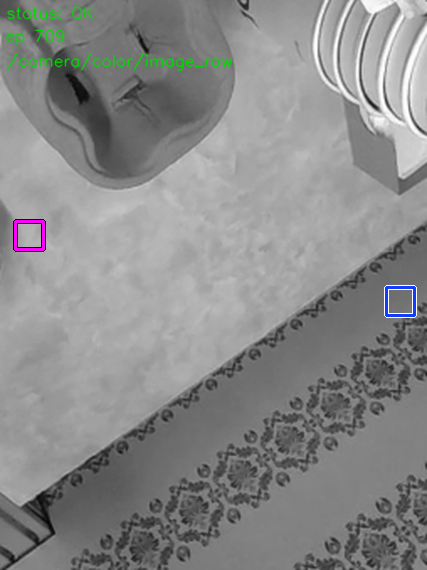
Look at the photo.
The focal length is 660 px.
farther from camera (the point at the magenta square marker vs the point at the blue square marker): point at the blue square marker
